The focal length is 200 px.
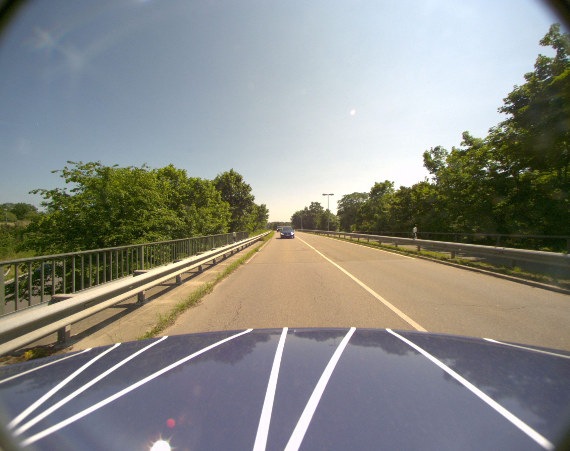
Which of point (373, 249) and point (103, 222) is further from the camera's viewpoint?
point (373, 249)

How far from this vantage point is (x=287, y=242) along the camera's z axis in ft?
66.8

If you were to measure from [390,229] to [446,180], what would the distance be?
11256mm

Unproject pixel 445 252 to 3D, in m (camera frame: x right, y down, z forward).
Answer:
(6.16, 0.96, 7.73)

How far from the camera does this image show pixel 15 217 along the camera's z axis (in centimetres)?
4640

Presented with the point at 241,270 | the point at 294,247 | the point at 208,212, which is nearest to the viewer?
the point at 241,270

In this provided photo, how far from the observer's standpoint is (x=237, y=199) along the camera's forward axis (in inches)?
947

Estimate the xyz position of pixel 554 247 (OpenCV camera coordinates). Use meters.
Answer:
(11.76, 0.88, 8.79)

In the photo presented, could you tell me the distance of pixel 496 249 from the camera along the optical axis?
11126 mm

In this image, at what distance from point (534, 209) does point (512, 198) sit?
2.93 metres

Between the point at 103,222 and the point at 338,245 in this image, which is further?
the point at 338,245

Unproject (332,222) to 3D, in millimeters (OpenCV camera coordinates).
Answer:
(11312, -1318, 48806)

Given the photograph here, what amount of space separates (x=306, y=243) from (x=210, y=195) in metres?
10.3

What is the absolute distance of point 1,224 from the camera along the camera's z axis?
42464mm

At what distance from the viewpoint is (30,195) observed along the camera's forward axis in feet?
31.5

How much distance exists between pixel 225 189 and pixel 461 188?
72.7 feet

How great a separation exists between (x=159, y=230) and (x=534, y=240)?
1970 centimetres

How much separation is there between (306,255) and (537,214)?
10.7m

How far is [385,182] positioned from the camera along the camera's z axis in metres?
31.8

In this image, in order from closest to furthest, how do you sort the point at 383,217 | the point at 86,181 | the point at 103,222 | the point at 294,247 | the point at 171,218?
the point at 86,181 < the point at 103,222 < the point at 171,218 < the point at 294,247 < the point at 383,217

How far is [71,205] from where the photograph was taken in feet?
28.0

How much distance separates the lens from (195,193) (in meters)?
15.0
